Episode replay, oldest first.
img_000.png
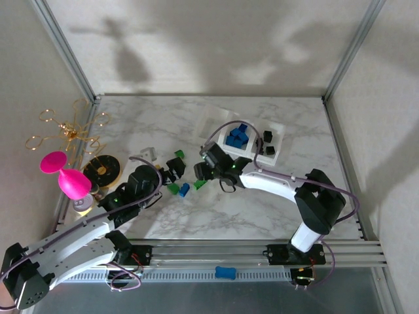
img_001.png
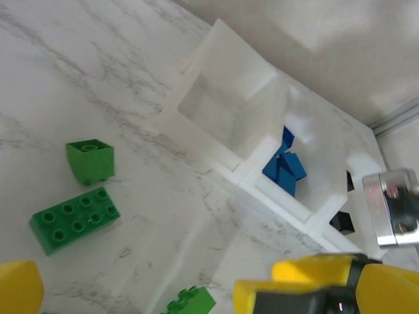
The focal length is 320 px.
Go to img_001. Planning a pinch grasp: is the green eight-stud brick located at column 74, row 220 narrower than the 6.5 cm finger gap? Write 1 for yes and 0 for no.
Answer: 1
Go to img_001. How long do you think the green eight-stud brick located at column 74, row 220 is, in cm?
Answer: 6.6 cm
